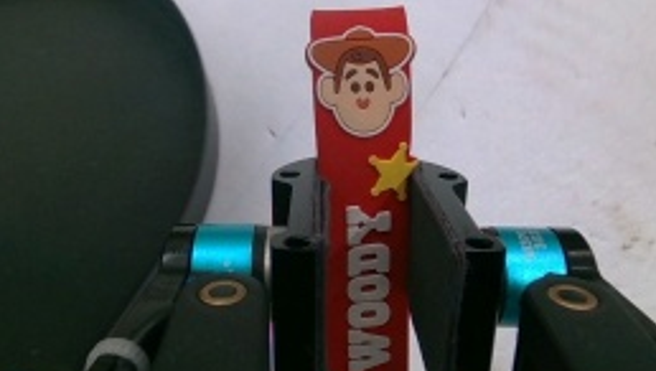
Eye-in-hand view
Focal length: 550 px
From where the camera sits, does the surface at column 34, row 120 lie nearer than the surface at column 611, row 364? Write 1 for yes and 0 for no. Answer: 0
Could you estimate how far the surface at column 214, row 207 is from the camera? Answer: around 19.3 centimetres
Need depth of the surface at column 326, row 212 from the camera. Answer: around 8.1 centimetres
